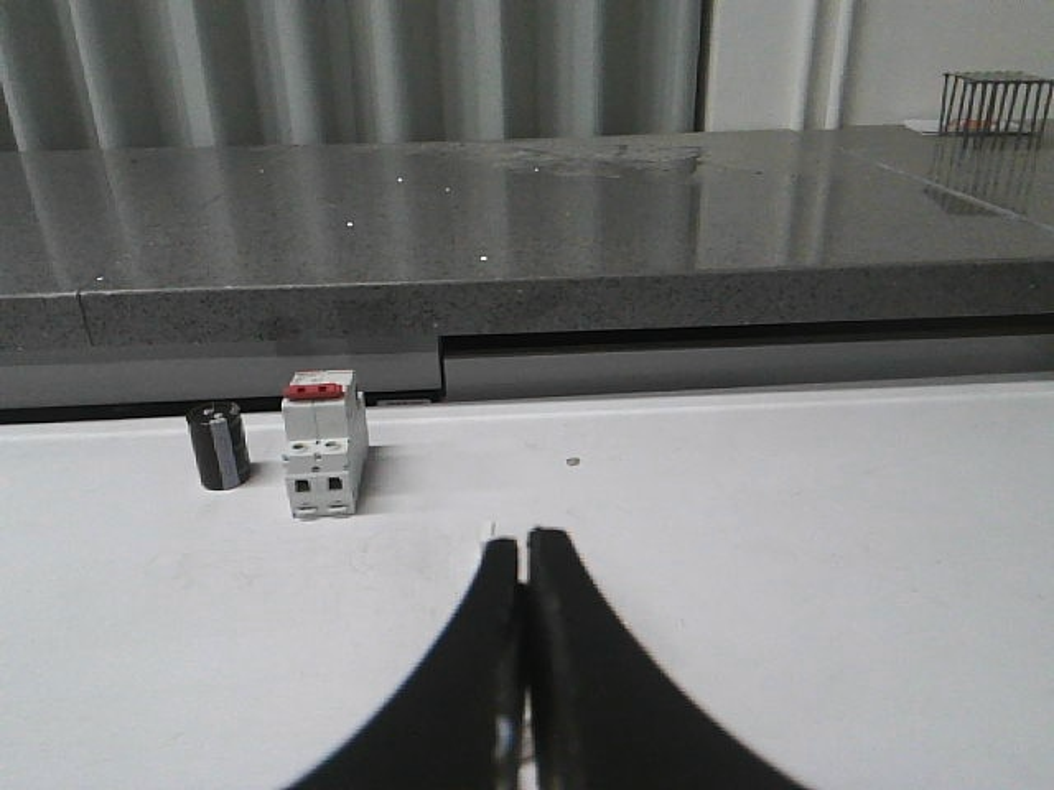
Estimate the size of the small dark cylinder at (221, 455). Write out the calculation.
Actual size ≈ 5.2 cm
Edges: (210, 402), (229, 487)
Apparent size = √((229 − 210)² + (487 − 402)²) = 87 px
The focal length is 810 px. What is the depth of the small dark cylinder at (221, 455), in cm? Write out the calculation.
Distance = focal length × actual size ÷ apparent size = 810 × 5.2 ÷ 87 = 48.4 cm
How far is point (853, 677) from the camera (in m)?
0.347
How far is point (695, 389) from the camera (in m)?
0.597
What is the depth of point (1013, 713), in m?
0.327
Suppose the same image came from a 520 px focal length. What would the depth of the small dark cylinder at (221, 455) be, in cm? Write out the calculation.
Distance = focal length × actual size ÷ apparent size = 520 × 5.2 ÷ 87 = 31.1 cm
